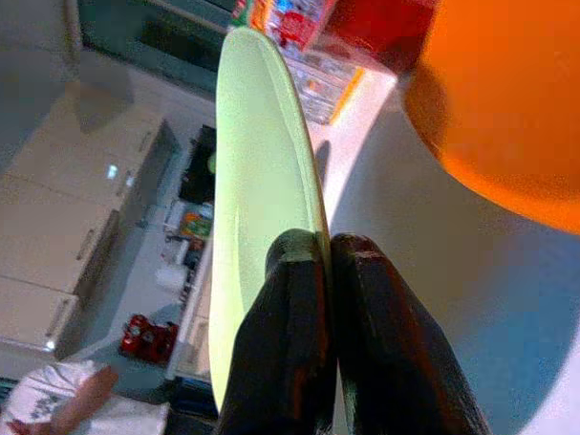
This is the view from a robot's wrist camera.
the spot at pixel [526, 378] depth:
12.4 centimeters
farther target (the spot at pixel [525, 211], the spot at pixel [549, 420]):
The spot at pixel [549, 420]
line length the spot at pixel [229, 179] to the spot at pixel [526, 378]:
18.0 centimeters
